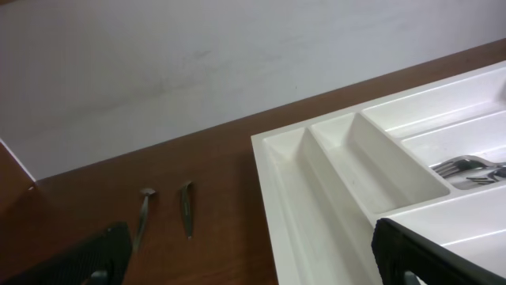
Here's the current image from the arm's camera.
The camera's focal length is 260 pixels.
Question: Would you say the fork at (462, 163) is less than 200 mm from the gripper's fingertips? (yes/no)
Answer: no

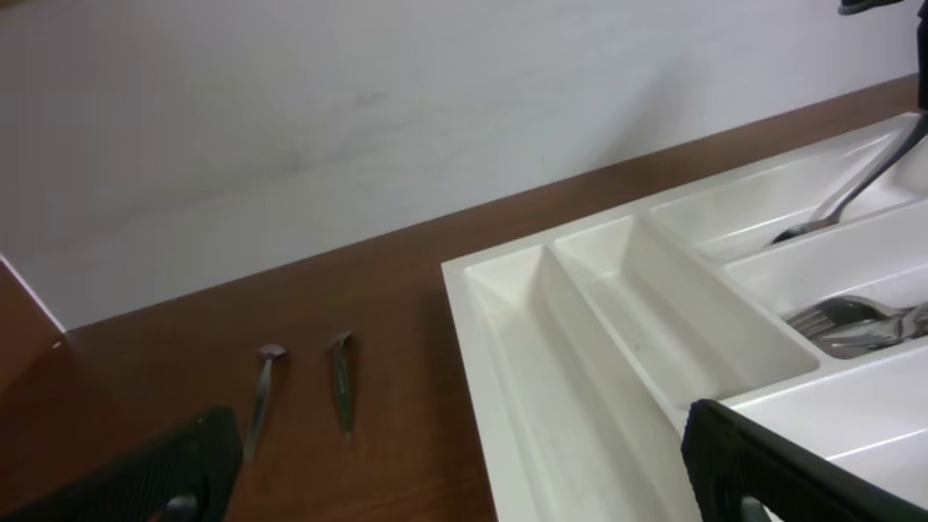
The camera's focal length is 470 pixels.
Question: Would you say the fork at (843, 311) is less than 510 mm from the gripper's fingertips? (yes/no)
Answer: yes

